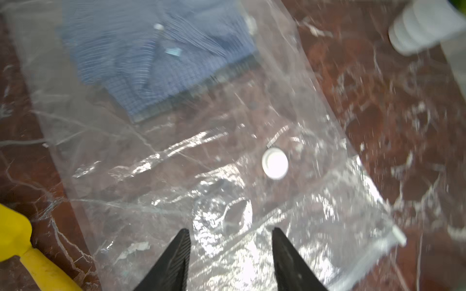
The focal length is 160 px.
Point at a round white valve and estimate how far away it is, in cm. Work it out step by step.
Location: (274, 171)
Opposite edges: (262, 163), (288, 163)
Apparent size = 288 - 262 = 26 px
Real size ~ 5.3 cm
Depth = focal length * real size / apparent size = 160 * 5.3 / 26 = 32.6 cm
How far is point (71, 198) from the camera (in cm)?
25.4
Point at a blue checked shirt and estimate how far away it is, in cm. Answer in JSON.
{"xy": [149, 46], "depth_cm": 27.5}
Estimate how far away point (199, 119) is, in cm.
31.4
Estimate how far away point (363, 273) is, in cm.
30.9
